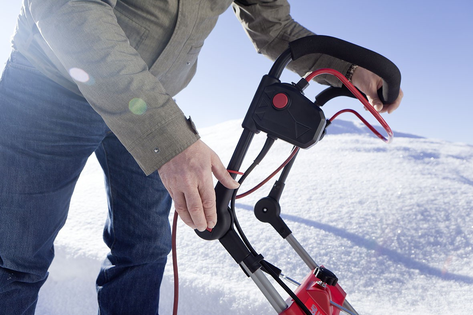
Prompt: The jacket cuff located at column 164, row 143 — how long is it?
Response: about 5.5 inches

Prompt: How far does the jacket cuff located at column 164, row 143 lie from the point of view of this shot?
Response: about 42.8 inches

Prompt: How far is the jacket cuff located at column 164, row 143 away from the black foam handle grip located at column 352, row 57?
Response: about 18.2 inches

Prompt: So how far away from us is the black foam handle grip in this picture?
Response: about 46.9 inches

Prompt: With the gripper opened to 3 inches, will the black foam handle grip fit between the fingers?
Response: yes

